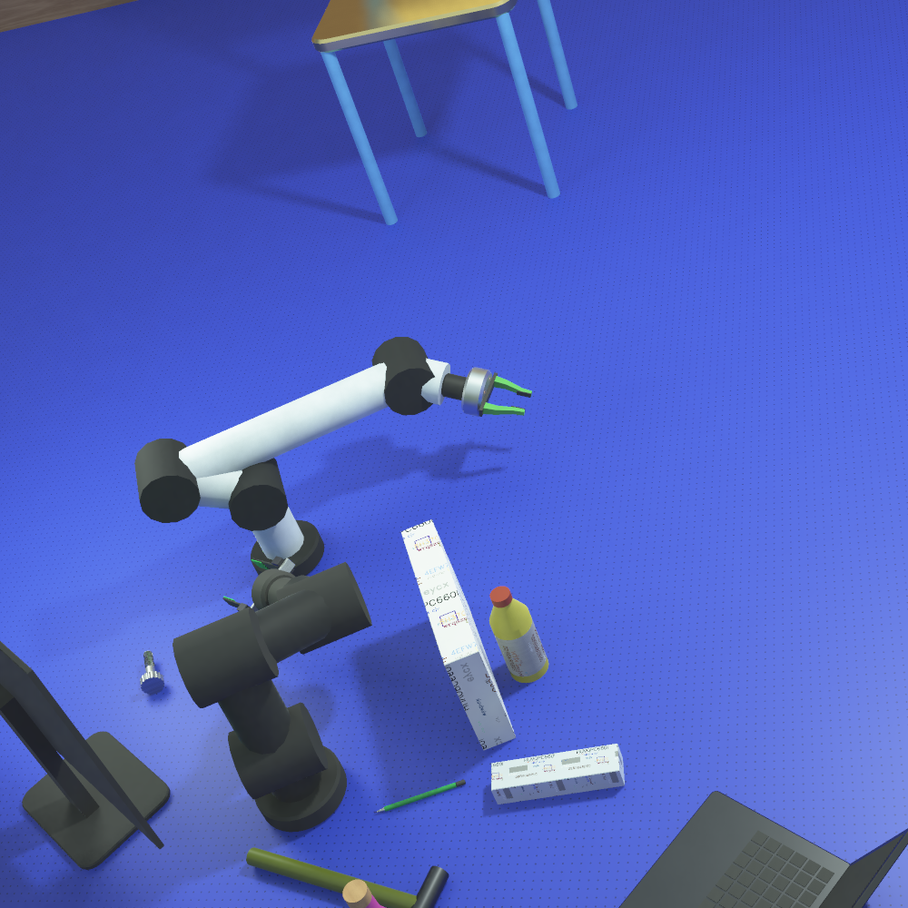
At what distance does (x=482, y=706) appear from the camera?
1.976 meters

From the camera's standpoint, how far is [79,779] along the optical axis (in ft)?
7.240

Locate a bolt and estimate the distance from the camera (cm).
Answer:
(151, 676), 229.1 cm

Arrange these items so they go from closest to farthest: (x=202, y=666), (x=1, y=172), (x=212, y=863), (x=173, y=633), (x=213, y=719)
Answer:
(x=202, y=666)
(x=212, y=863)
(x=213, y=719)
(x=173, y=633)
(x=1, y=172)

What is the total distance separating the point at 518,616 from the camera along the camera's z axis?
6.648ft

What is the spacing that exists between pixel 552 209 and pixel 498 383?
2.504 feet

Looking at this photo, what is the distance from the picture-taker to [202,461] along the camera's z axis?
2284 millimetres

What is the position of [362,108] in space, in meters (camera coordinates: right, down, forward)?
(-0.237, -0.898, 3.687)

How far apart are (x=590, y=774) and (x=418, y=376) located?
0.775 meters

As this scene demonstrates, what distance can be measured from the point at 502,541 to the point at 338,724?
0.414 m

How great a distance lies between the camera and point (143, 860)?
2065 mm

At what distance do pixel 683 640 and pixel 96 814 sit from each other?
3.014 ft

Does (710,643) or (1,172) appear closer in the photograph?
(710,643)

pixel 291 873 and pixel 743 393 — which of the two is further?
pixel 743 393

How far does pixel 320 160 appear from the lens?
354.0 cm

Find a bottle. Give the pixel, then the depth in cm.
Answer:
(517, 636), 203.5 cm

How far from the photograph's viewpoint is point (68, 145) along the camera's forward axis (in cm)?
406.7

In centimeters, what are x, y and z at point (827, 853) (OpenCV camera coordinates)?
(45.9, 49.2, 174.4)

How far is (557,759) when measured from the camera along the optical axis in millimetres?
1938
